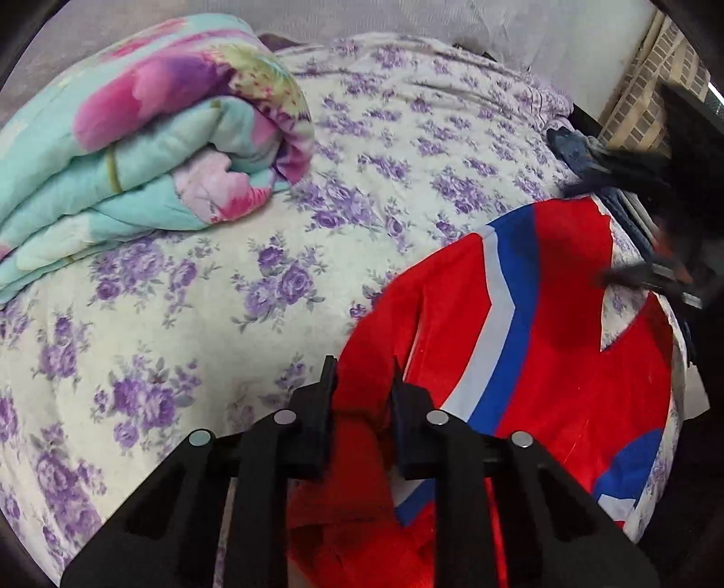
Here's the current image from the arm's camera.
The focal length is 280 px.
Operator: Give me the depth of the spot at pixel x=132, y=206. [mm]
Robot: approximately 125 millimetres
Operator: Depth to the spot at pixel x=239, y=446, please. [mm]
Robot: approximately 68 millimetres
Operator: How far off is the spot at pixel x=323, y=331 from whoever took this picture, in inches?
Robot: approximately 5.6 inches
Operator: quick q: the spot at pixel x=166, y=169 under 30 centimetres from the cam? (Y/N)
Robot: Y
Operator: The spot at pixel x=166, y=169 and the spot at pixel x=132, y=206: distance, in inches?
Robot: approximately 1.3 inches
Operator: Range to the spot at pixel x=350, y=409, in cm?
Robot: approximately 10.1 centimetres
